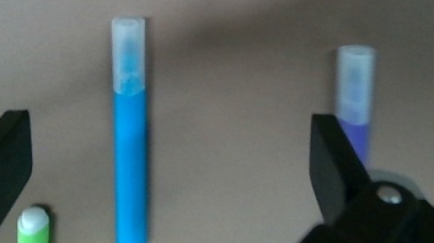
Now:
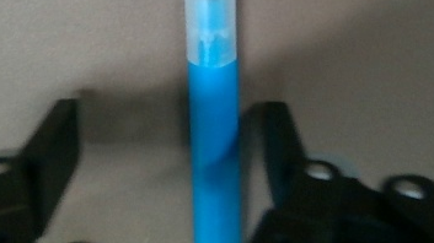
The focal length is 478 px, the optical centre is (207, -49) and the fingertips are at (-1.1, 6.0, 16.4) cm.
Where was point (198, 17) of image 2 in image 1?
[119, 64]
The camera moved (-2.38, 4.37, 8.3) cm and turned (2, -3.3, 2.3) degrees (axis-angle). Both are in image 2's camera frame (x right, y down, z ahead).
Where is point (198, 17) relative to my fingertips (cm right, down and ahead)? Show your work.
In image 1: (119, 64)
Lens distortion: small
With the camera's turn undone = (119, 64) rotated by (-2, 3.3, -2.3) degrees = (151, 84)
Shift in y = 84 - 17 = 67 px
Pixels from centre = 84 - (-49) = 133 px
Depth = (focal length × move down - pixels from centre × move ahead) / shift = (478 × 4.37 - 133 × 8.3) / 67 = (2088.86 - 1103.9) / 67 = 984.96 / 67 = 14.7 cm
Right of the camera = (x - centre x) × depth / focal length = (198 - 207) × 14.7 / 478 = -0.3 cm
Down from the camera = (y - centre y) × depth / focal length = (17 - (-49)) × 14.7 / 478 = 2.0 cm
From the fingertips = (right, down, depth) - fingertips = (-0.3, 2.0, 14.7) - (-1.1, 6.0, 16.4) = (0.8, -4.0, -1.7) cm
Between the fingers? no
